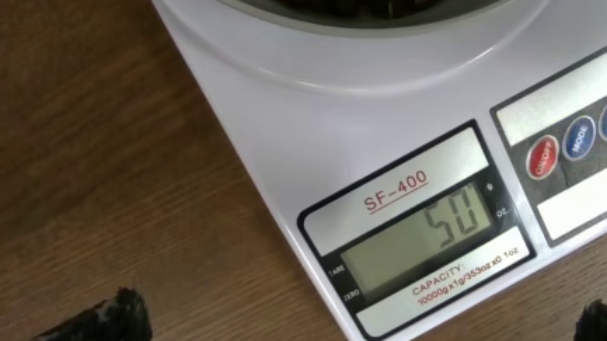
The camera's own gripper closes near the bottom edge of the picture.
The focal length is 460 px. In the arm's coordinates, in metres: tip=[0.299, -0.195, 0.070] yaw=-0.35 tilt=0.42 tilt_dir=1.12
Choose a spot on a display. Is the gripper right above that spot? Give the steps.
Display: at (440, 226)
Where the gripper would land: (360, 255)
Offset right in the image ~ 0.027 m
Offset up in the image ~ 0.010 m
Image right, in the arm's axes = (cos(yaw), sin(yaw)) = (cos(-0.35), sin(-0.35)) = (0.939, -0.343)
Image up, in the arm's axes = (-sin(yaw), cos(yaw)) = (0.343, 0.939)
Move = offset right * image right + offset up * image up = 0.027 * (0.939, -0.343) + 0.010 * (0.343, 0.939) = (0.029, 0.000) m
Goal = tip + move = (0.299, -0.195) + (0.029, 0.000) = (0.328, -0.195) m
Distance to move = sqrt(0.029**2 + 0.000**2) = 0.029 m
Lined up (within 0.02 m)? 0.029 >= 0.02, so no
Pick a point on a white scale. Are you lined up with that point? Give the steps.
White scale: at (456, 148)
Where the gripper would land: (360, 255)
Offset right in the image ~ 0.031 m
Offset up in the image ~ 0.037 m
Image right, in the arm's axes = (cos(yaw), sin(yaw)) = (cos(-0.35), sin(-0.35)) = (0.939, -0.343)
Image up, in the arm's axes = (-sin(yaw), cos(yaw)) = (0.343, 0.939)
Move = offset right * image right + offset up * image up = 0.031 * (0.939, -0.343) + 0.037 * (0.343, 0.939) = (0.042, 0.024) m
Goal = tip + move = (0.299, -0.195) + (0.042, 0.024) = (0.341, -0.171) m
Distance to move = sqrt(0.042**2 + 0.024**2) = 0.048 m
Lined up (within 0.02 m)? 0.048 >= 0.02, so no
